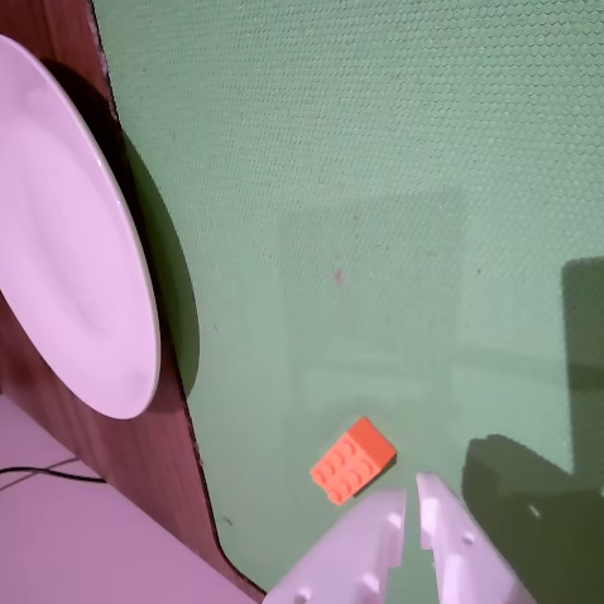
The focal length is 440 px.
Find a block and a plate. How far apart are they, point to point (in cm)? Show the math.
Block: at (353, 461), depth ≈ 15.2 cm
Plate: at (66, 253), depth ≈ 25.2 cm
Difference across the image ≈ 18.8 cm
Depth difference = 25.2 − 15.2 = 10.0 cm
Total distance = √(difference across the image² + depth difference²) = √(18.8² + 10.0²) = 21.3 cm
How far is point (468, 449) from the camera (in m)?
0.13
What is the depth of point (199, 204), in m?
0.17
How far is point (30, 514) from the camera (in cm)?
41.9
